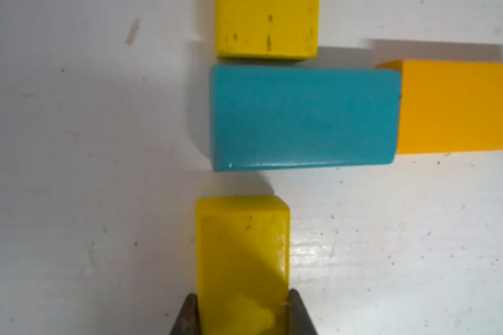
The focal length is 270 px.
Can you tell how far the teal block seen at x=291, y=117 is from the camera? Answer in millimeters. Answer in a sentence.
From where the picture was taken, the teal block seen at x=291, y=117 is about 79 mm away.
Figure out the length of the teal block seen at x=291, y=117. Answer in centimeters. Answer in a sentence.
The longest side of the teal block seen at x=291, y=117 is approximately 5.9 cm.
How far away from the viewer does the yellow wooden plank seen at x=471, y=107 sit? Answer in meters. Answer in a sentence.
In camera coordinates, the yellow wooden plank seen at x=471, y=107 has a depth of 0.090 m.
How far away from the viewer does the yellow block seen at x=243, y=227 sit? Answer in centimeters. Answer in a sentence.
The camera is separated from the yellow block seen at x=243, y=227 by 8.1 cm.
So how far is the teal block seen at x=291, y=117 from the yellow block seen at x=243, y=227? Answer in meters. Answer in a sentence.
The teal block seen at x=291, y=117 and the yellow block seen at x=243, y=227 sit about 0.034 m from each other.
